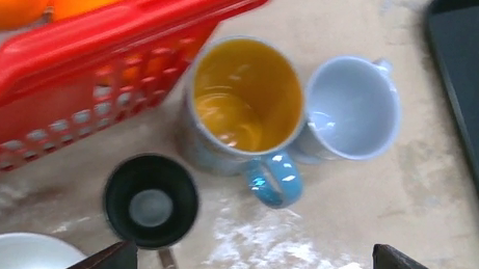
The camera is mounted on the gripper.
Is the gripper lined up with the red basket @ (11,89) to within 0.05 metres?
no
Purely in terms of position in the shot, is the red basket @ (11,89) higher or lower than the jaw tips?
higher
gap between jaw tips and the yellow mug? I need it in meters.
approx. 0.252 metres
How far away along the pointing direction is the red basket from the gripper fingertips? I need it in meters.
approx. 0.026 metres
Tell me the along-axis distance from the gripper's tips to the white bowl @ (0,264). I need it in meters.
approx. 0.069 metres
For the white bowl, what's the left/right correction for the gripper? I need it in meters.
left 0.188 metres
